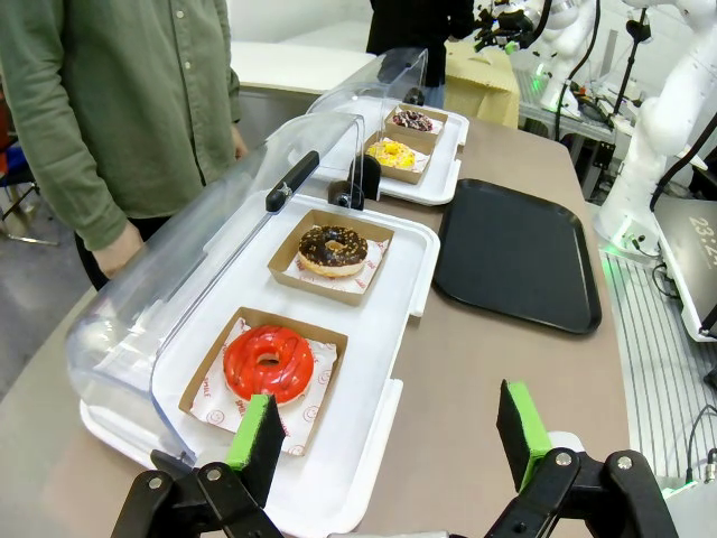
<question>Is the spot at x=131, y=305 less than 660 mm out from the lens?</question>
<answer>yes</answer>
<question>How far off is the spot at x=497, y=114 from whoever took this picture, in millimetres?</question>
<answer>1290 mm</answer>
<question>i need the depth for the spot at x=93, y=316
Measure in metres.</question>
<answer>0.37 m</answer>
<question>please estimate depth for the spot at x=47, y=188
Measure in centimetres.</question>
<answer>43 cm</answer>
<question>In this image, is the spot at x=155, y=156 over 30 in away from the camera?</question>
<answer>no</answer>
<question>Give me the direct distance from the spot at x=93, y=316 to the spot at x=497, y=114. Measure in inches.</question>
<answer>54 in</answer>
